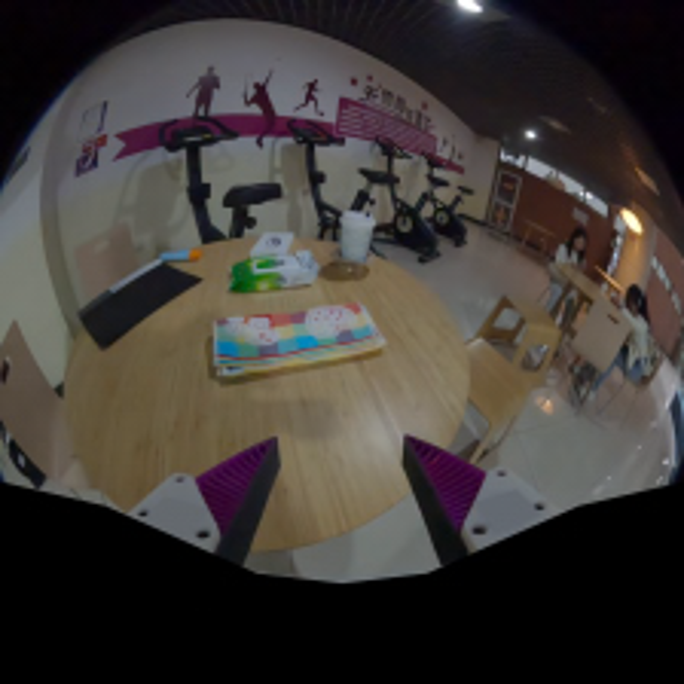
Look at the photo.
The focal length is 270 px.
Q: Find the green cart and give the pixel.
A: This image doesn't seem to have a green cart in it.
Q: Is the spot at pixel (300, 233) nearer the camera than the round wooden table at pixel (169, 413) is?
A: No.
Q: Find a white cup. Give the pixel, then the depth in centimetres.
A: (355, 236), 63 centimeters
